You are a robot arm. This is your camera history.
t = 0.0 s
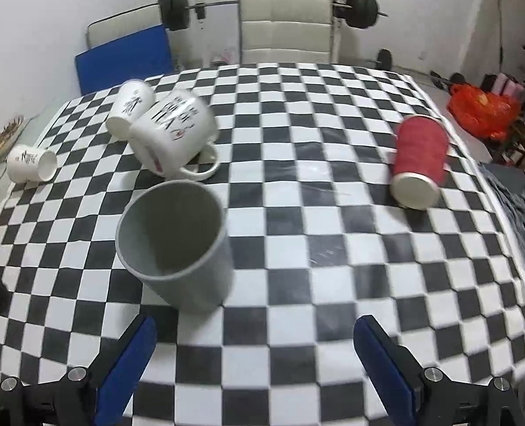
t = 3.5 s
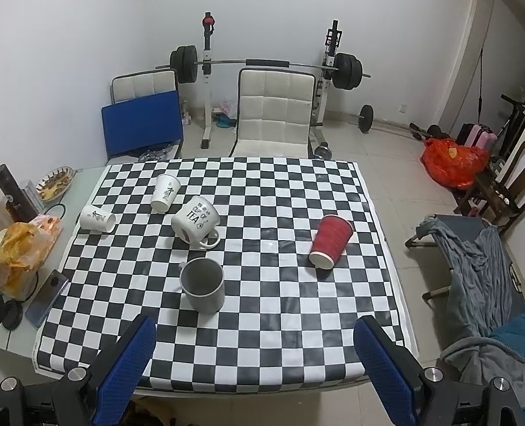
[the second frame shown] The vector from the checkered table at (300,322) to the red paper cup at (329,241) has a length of 19.8 cm.
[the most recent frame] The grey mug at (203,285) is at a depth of 54.0 cm.
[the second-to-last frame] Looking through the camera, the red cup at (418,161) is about 28.6 cm away.
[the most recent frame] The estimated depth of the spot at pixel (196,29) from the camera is 191.7 cm.
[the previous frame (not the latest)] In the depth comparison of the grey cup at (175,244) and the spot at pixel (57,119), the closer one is the grey cup at (175,244).
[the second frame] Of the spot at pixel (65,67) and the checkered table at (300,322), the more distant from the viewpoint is the spot at pixel (65,67).
